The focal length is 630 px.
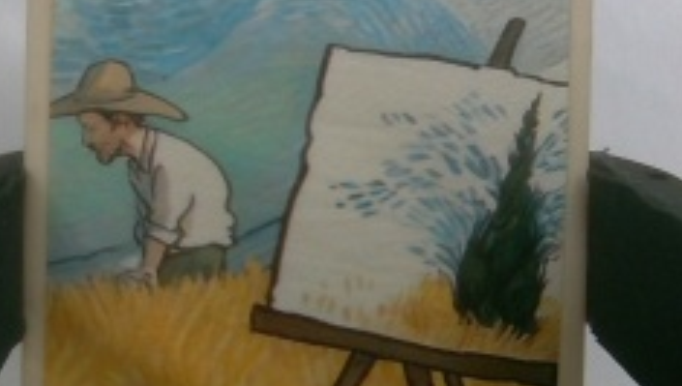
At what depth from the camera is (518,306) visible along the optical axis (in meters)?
0.083

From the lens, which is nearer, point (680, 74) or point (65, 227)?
point (65, 227)

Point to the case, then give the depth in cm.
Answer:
(306,137), 7.5 cm

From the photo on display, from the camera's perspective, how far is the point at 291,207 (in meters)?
0.076

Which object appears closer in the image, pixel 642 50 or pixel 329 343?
pixel 329 343

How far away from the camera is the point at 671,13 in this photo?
0.980 feet

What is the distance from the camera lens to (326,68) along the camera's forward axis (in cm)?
7.5

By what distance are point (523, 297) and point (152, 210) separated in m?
0.047

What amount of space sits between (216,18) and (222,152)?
1.6cm

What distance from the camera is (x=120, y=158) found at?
0.240 ft

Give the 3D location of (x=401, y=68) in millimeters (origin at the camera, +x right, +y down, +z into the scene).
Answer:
(7, -15, 76)

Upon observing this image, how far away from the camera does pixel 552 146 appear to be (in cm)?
8.1

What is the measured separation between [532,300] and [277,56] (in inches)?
1.71

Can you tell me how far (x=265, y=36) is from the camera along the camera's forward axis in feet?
0.243

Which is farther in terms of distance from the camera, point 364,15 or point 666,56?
point 666,56

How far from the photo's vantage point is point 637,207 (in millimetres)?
83

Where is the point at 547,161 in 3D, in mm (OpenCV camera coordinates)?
(25, -4, 81)
